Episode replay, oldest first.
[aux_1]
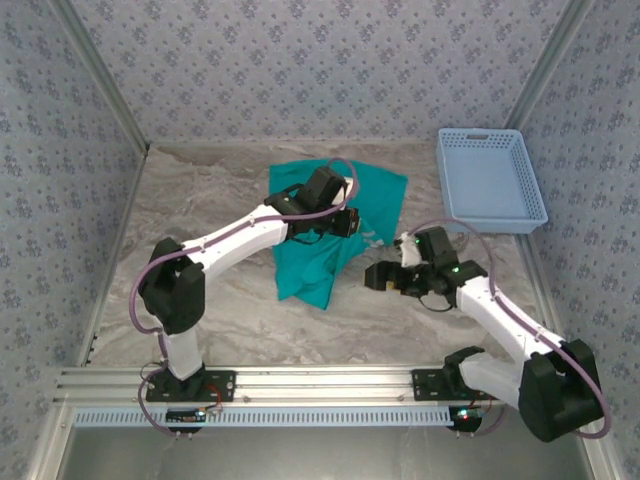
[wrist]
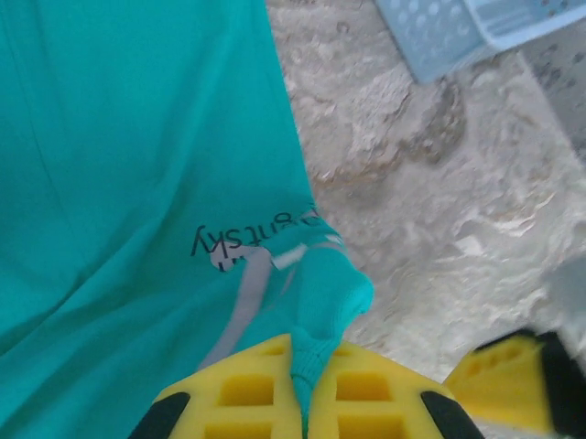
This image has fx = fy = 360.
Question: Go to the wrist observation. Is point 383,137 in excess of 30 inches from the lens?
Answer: no

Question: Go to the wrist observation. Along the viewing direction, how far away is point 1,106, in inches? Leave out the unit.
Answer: 8.0

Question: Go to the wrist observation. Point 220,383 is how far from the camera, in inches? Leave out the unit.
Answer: 2.6

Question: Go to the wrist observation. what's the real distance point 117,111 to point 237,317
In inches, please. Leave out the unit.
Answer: 6.0

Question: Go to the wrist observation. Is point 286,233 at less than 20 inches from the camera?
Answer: yes

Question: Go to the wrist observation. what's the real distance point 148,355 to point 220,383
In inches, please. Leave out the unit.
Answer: 6.1

